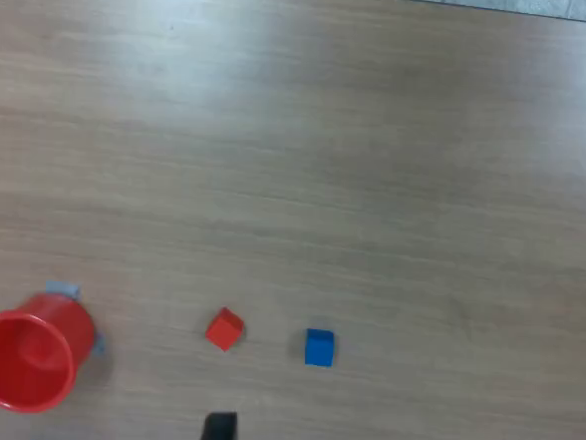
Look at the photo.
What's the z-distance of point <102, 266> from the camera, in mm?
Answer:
about 578 mm
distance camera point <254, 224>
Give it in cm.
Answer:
about 56.5 cm
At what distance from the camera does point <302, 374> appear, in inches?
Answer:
about 23.5 in
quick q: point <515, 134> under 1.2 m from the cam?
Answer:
yes
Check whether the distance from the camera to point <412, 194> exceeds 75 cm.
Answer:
no
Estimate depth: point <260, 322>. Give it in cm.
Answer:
about 58.6 cm
